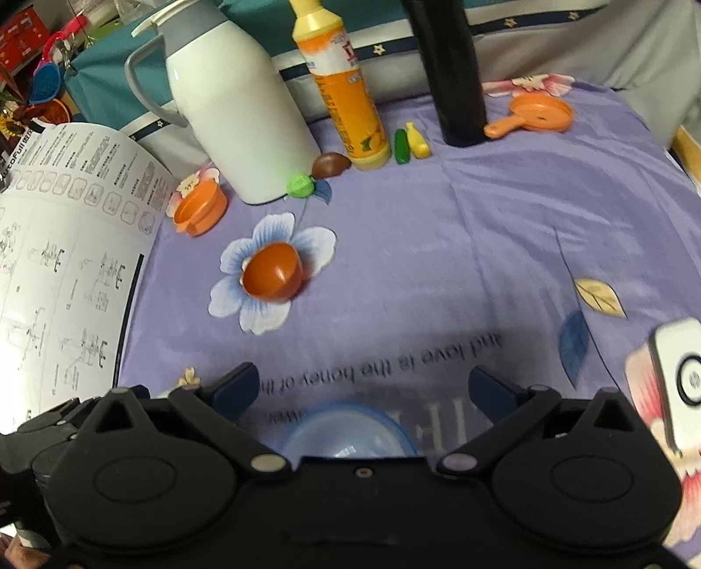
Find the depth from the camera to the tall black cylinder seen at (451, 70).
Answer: 28.8 cm
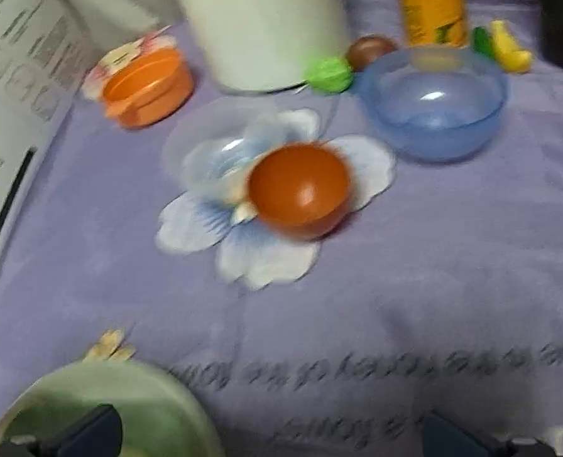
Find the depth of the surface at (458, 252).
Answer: 24.9 cm
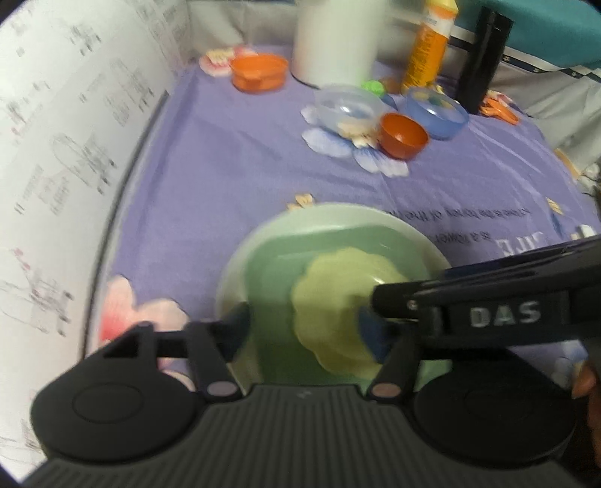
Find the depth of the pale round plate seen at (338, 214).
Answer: 23.3 cm
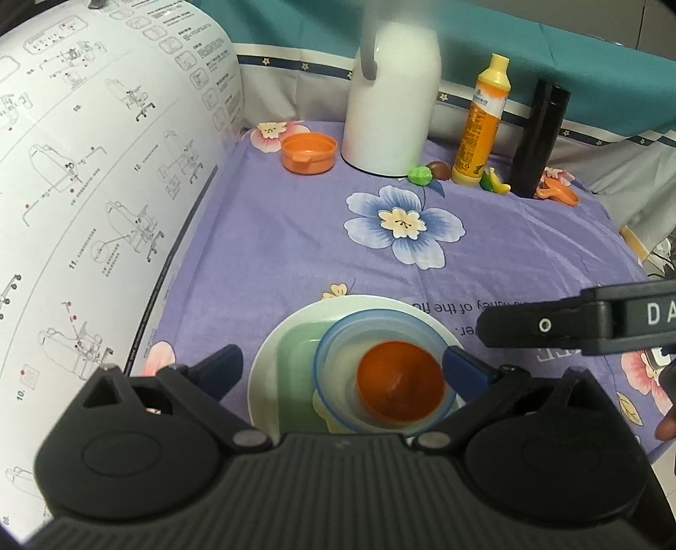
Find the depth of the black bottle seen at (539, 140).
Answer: 43.6 cm
